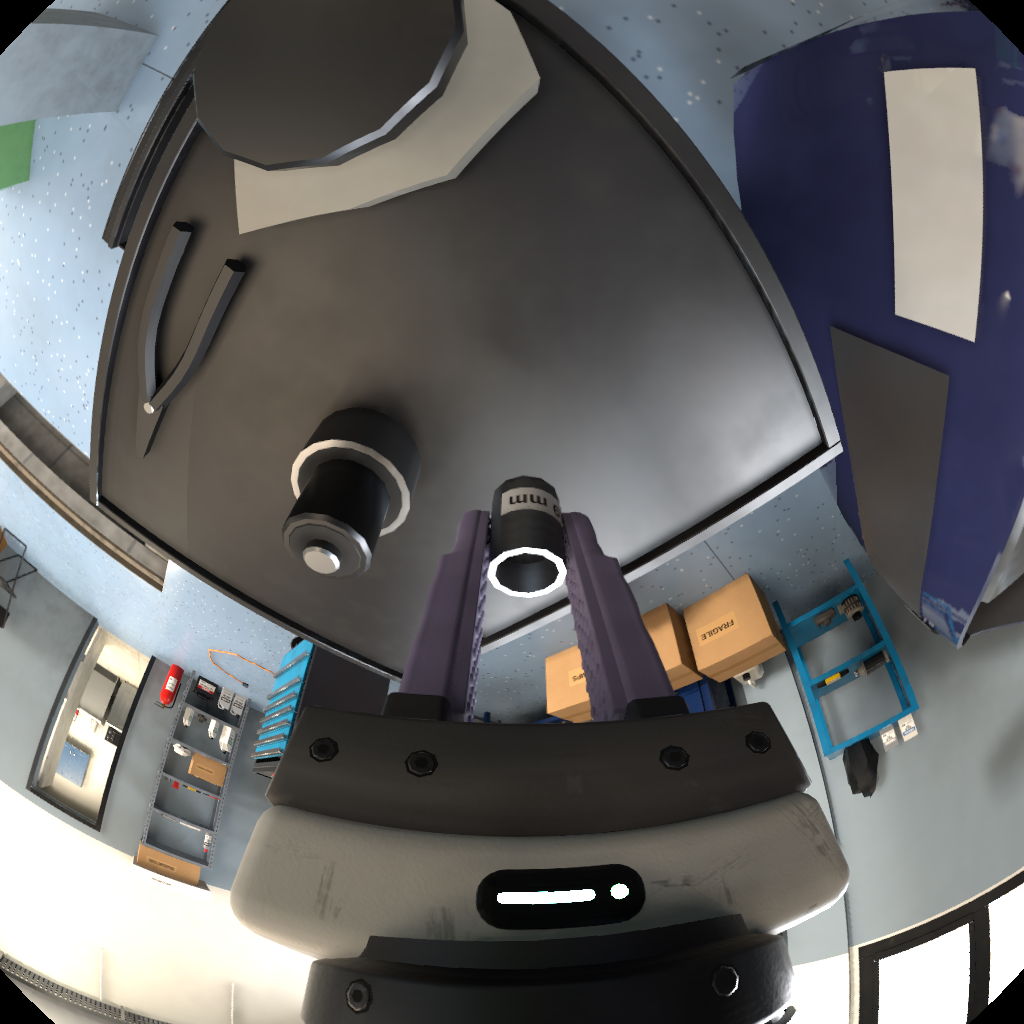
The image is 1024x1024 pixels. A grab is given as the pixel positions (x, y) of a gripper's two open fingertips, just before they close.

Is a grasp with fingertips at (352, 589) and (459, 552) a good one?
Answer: No

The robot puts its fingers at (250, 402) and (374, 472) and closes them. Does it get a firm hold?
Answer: No

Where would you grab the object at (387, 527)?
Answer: [[283, 478], [399, 540]]

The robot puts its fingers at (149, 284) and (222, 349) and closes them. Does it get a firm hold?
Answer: Yes

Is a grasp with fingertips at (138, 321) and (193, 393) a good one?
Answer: Yes

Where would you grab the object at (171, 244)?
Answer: [[134, 339], [203, 393]]

